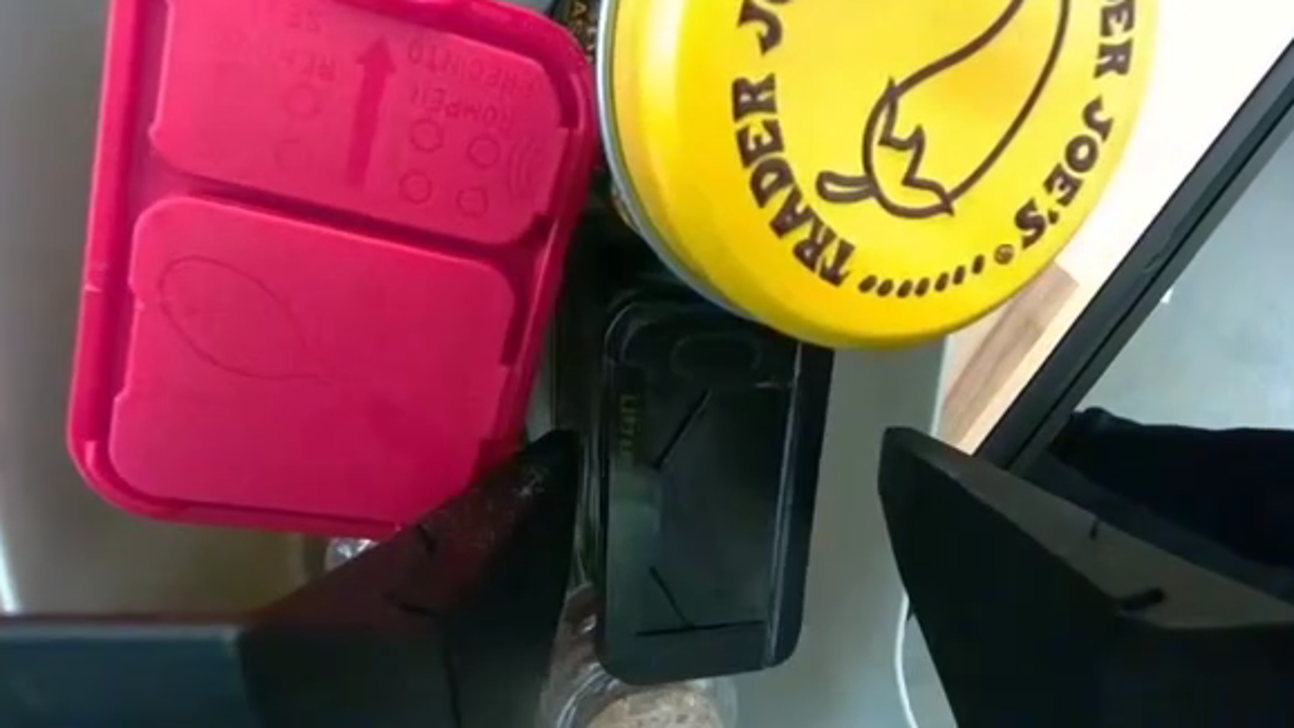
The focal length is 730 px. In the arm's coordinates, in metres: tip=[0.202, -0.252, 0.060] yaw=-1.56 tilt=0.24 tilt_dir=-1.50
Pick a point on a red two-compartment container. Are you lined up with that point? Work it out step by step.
Red two-compartment container: at (348, 144)
Going straight down, the gripper lands at: (731, 458)
Offset right in the image ≈ -0.046 m
Offset up in the image ≈ 0.049 m
Image right, in the arm's axes = (cos(yaw), sin(yaw)) = (cos(-1.56), sin(-1.56)) = (0.011, -1.000)
Image up, in the arm's axes = (-sin(yaw), cos(yaw)) = (1.000, 0.011)
Move = offset right × image right + offset up × image up = -0.046 × (0.011, -1.000) + 0.049 × (1.000, 0.011) = (0.048, 0.047) m
Target = tip + move = (0.202, -0.252) + (0.048, 0.047) = (0.250, -0.205) m
Length of the move = √(0.048² + 0.047²) = 0.067 m
Lined up (within 0.02 m)? 0.067 ≥ 0.02, so no
